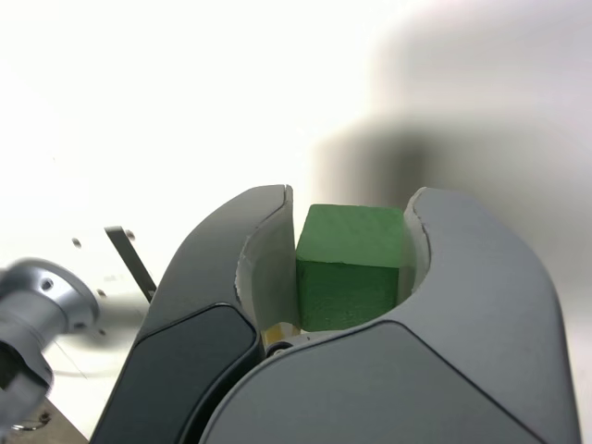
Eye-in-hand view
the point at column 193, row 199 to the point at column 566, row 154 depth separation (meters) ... 0.071
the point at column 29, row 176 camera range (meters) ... 0.315
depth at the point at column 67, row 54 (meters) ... 0.248
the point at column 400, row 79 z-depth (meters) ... 0.220
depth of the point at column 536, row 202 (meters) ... 0.247
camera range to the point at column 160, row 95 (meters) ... 0.253
